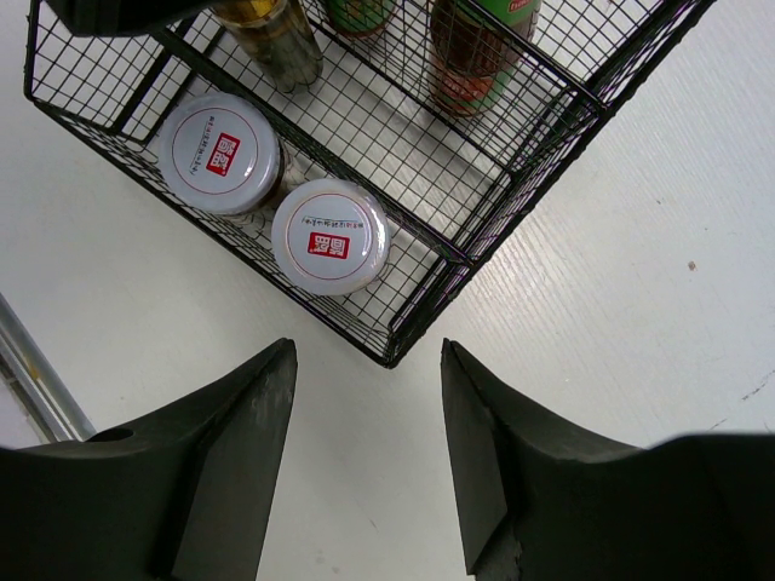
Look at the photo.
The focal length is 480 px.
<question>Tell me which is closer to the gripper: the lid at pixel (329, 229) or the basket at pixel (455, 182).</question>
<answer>The lid.</answer>
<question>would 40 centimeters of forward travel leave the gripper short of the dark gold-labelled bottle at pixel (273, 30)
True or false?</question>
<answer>False.</answer>
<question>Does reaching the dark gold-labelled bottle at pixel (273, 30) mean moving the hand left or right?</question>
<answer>Left.</answer>
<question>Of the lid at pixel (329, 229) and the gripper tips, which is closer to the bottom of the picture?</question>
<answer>The gripper tips.</answer>
